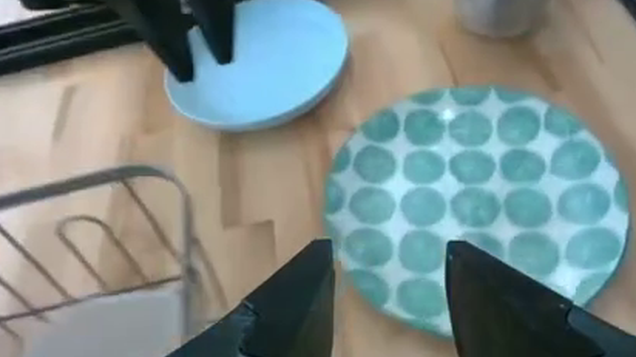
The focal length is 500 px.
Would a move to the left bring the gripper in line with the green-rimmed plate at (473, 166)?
no
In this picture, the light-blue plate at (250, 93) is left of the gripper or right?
I'd say left.
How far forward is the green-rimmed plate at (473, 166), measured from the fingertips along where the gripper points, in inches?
10.6 inches along the approach axis.
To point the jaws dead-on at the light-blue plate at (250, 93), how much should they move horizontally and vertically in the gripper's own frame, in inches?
Move 4.0 inches left and 1.4 inches down.
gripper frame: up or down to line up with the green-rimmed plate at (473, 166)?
Go down.
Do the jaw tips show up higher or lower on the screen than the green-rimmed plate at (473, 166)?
The jaw tips are lower in the image.
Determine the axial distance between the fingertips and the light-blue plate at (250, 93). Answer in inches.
It's 15.0 inches.
